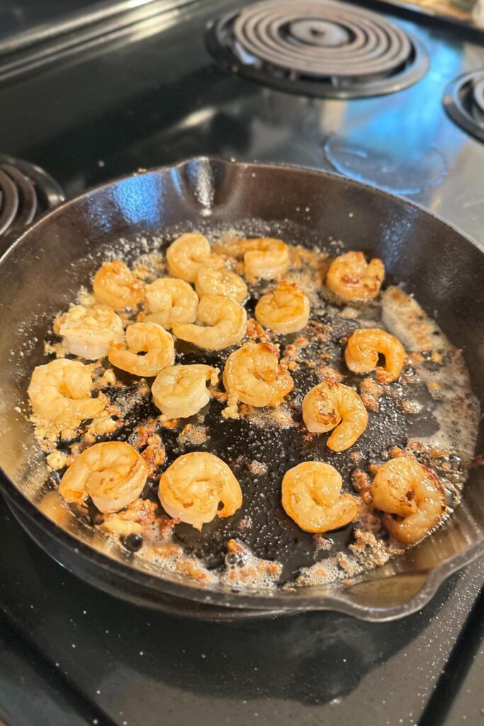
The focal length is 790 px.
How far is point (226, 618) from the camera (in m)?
0.383
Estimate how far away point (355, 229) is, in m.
0.559
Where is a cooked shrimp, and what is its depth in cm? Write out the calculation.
Position in the image: (105, 476)
Edge pixels: (59, 488), (147, 466)
Size in the image = sqrt((147 - 59)^2 + (488 - 466)^2) = 91 px
Actual size ≈ 4.8 cm
Depth = focal length * actual size / size in the image = 790 * 4.8 / 91 = 41.7 cm
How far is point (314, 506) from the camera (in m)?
0.417
